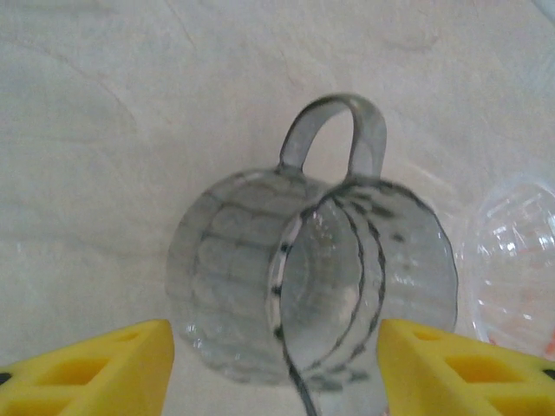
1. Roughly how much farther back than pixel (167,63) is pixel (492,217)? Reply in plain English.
Roughly 10.9 centimetres farther from the camera.
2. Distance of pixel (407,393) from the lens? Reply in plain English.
About 7.5 centimetres from the camera.
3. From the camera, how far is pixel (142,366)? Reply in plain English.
7.3 centimetres or so.
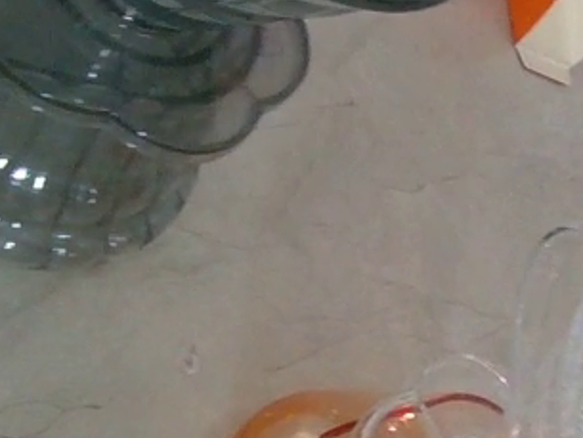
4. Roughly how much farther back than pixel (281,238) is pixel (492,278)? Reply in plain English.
Roughly 6.6 centimetres farther from the camera.
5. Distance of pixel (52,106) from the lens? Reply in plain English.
About 17.6 centimetres from the camera.
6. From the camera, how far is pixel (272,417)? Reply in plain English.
28.4 centimetres or so.
